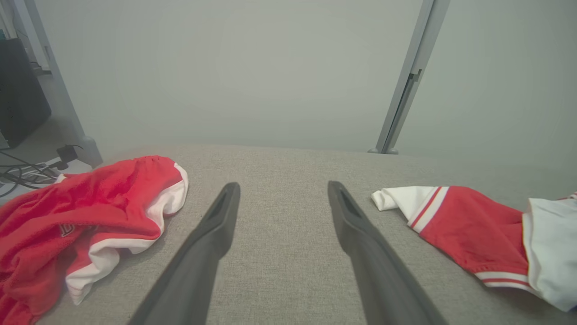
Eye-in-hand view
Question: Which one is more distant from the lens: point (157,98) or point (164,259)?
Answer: Point (157,98).

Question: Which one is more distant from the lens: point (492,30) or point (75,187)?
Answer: Point (492,30).

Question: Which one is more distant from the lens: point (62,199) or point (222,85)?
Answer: Point (222,85).

